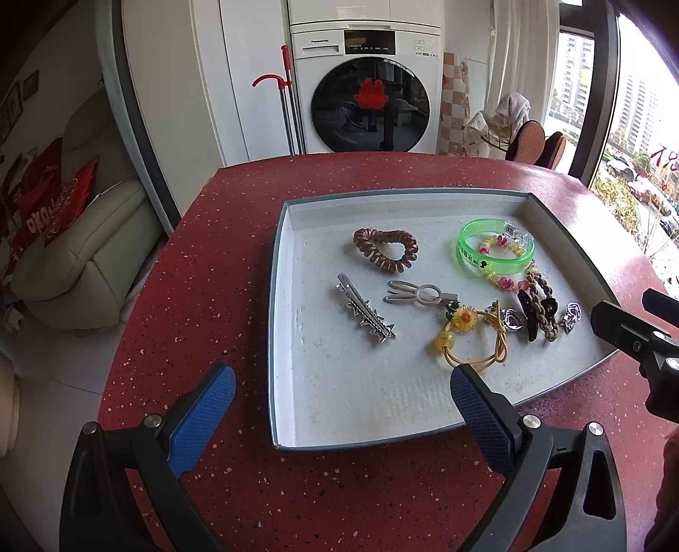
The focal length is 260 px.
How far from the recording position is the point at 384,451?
13.2 centimetres

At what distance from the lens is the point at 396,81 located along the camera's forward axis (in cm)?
78.6

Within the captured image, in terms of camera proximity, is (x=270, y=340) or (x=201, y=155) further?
(x=201, y=155)

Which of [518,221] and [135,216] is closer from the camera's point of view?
[518,221]

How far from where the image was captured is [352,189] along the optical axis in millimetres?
313

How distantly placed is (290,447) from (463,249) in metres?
0.199

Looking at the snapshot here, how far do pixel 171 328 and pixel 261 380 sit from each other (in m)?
0.107

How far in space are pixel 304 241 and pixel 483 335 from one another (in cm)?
17.8

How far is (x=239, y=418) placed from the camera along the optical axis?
0.149 m

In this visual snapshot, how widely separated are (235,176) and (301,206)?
8.60 inches

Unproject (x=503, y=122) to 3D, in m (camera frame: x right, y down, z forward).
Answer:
(0.602, -0.628, 0.688)

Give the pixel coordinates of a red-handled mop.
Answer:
[287,59]

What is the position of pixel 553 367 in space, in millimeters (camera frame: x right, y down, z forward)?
(162, 59, 146)

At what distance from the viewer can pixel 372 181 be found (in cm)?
32.3

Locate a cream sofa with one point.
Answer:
(81, 263)

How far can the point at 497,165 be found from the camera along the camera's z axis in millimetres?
369

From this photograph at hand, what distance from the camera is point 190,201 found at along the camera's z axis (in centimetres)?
85.4

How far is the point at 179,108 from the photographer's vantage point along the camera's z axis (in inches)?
22.28

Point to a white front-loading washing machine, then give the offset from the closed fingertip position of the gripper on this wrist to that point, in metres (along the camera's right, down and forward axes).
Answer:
(365, 89), offset (0.092, -0.826, 0.679)

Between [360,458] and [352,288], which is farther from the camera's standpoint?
[352,288]
